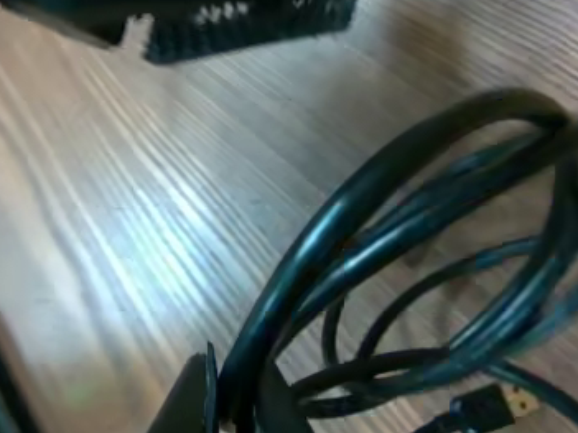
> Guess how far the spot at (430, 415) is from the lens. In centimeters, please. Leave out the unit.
24.0
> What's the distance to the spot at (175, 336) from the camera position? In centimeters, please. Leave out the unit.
31.4
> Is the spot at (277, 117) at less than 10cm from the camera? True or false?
False.
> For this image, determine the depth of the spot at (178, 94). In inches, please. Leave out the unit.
12.5
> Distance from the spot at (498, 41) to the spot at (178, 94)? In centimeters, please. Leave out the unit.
17.9
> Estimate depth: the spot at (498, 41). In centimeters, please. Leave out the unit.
22.8
